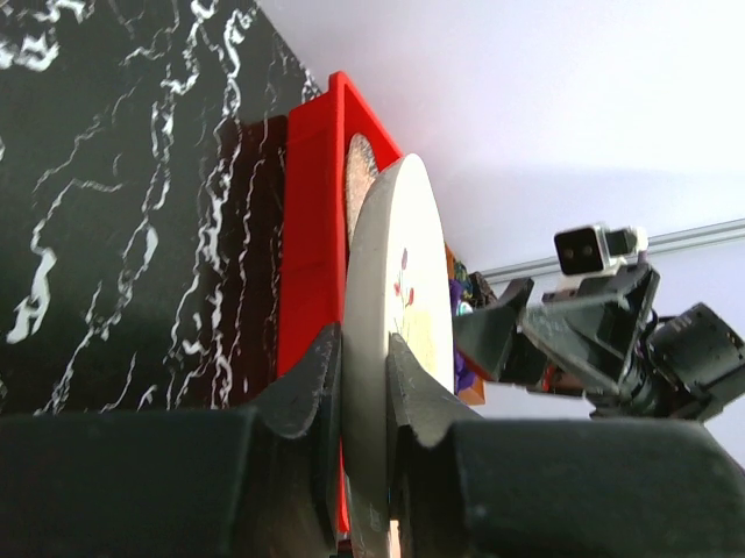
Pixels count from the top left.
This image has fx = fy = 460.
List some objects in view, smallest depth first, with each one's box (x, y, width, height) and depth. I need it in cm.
1. red box: [277, 72, 126, 305], 45.7 cm
2. brown round plate: [345, 134, 33, 111], 56.6 cm

